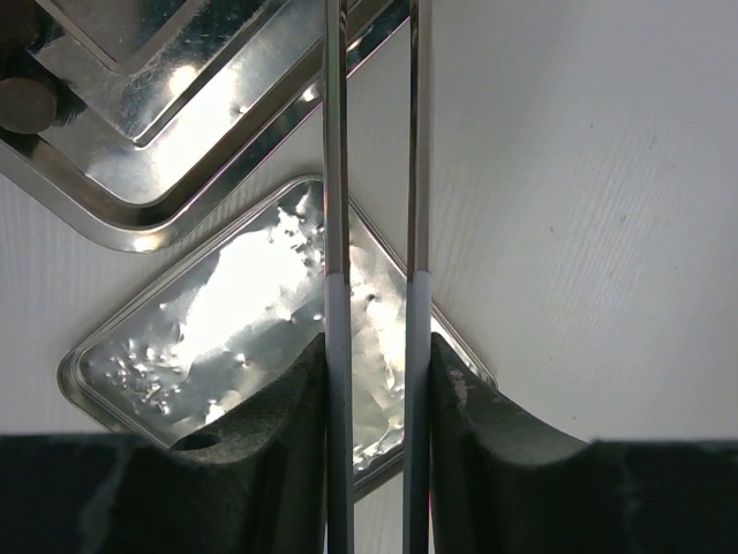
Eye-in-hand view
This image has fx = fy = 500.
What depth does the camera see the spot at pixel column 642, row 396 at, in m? 0.332 m, roughly.
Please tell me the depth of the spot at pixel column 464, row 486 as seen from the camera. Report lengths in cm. 6.5 cm from the camera.
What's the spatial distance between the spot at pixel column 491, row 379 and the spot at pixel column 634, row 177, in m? Just about 0.142 m.
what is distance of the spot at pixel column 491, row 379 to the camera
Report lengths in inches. That's 11.9 in.
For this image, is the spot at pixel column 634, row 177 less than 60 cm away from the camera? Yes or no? Yes.
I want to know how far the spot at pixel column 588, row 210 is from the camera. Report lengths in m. Close to 0.274 m.
